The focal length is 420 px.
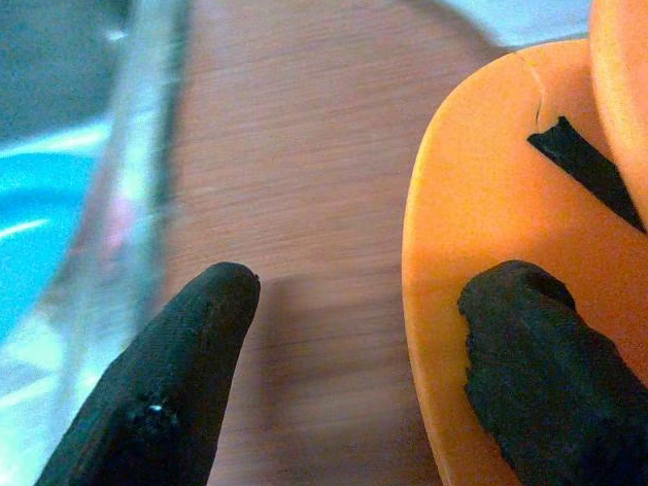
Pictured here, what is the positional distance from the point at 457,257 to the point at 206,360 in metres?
0.068

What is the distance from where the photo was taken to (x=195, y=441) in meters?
0.066

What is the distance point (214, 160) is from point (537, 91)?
11.9cm

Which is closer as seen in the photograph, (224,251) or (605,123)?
(605,123)

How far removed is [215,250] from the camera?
0.141 metres

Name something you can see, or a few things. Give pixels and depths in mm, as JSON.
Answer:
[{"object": "orange plate", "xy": [481, 202], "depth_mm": 118}]

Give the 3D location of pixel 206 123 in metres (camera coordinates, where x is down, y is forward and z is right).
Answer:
(-0.053, 0.182, -0.052)

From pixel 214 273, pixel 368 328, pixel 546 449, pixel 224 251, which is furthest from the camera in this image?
pixel 224 251

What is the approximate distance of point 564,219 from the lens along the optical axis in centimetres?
11.9

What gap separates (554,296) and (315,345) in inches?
2.42

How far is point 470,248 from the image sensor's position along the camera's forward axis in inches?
4.31

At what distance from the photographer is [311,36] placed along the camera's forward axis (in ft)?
0.682

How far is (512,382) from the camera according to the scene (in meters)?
0.075

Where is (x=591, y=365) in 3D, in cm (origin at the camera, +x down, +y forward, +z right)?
(1.8, 6.2, 4.1)

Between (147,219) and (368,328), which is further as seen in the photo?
(147,219)

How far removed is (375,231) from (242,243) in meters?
0.045

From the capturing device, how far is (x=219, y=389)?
78 millimetres

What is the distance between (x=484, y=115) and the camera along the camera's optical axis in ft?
0.426
